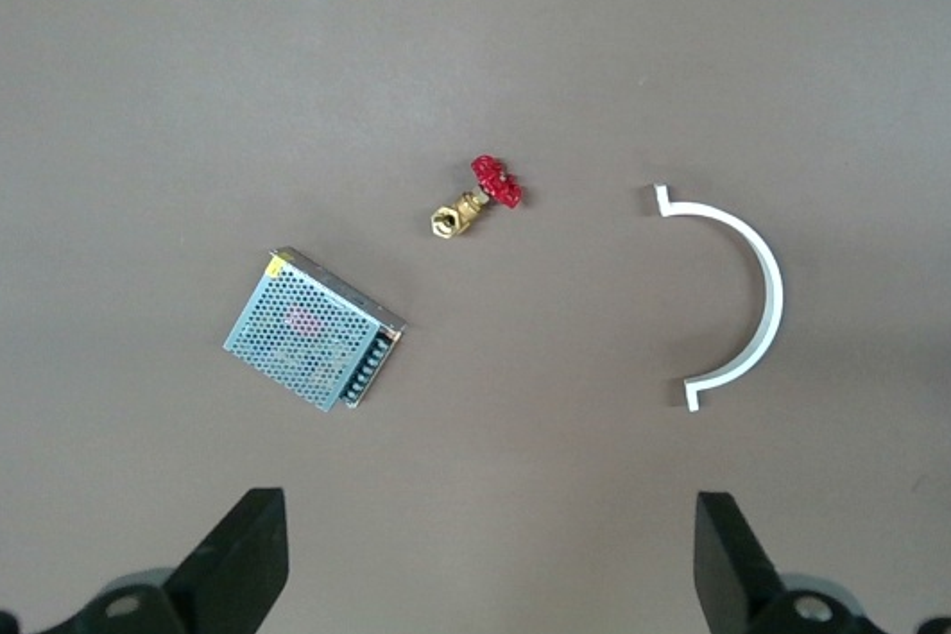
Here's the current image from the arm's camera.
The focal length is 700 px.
In this wrist-cam shot, should you move up or down to point straight at the red-handled brass valve? -> Up.
Is the red-handled brass valve beyond where the jaws end up after a 20 cm advance along their pointing direction? Write 1 for yes and 0 for no. -> 1
